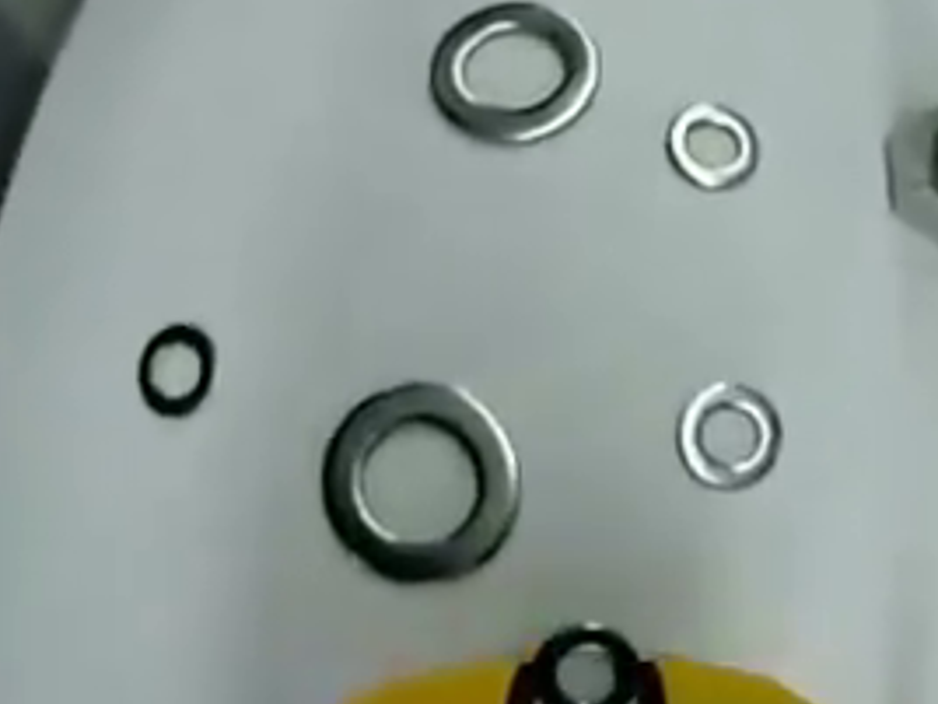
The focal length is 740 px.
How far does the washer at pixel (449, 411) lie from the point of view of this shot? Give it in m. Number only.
0.132
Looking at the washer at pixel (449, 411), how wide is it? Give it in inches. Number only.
1.4
